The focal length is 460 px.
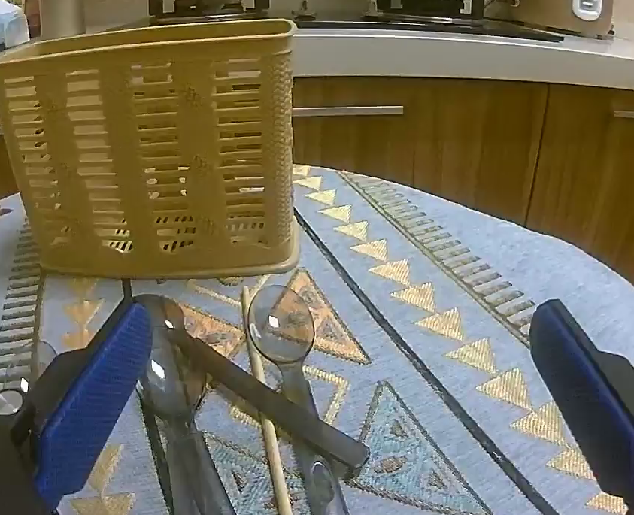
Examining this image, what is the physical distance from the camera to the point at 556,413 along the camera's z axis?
19.2 cm

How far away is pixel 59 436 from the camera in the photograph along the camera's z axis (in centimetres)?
7.0

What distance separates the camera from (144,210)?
25.8 centimetres

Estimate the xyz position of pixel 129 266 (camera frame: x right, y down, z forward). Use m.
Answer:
(-0.119, 0.009, 0.279)

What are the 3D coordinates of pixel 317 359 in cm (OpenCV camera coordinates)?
(0.0, 5.2, 23.2)

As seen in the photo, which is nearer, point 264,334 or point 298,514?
point 298,514

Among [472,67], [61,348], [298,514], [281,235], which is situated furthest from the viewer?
[472,67]

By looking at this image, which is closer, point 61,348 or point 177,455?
point 177,455

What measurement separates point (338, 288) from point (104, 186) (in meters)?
0.151

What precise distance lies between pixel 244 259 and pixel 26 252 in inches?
6.91

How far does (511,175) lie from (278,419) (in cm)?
57.5

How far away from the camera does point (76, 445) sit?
75 mm

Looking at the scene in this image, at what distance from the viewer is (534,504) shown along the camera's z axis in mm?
155

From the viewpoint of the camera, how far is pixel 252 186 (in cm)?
25.8

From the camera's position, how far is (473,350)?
233 millimetres

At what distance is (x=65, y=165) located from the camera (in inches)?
9.45

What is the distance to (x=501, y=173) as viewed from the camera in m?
0.635

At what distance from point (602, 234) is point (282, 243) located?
27.74 inches

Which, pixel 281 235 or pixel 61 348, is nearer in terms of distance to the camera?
pixel 61 348

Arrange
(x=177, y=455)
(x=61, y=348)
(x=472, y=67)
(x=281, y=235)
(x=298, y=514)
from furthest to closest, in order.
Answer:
(x=472, y=67), (x=281, y=235), (x=61, y=348), (x=177, y=455), (x=298, y=514)

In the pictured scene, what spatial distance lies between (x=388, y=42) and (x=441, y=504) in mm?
493

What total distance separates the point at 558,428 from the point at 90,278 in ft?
0.931

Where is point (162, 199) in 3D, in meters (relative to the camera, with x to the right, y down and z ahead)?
(-0.090, -0.031, 0.256)
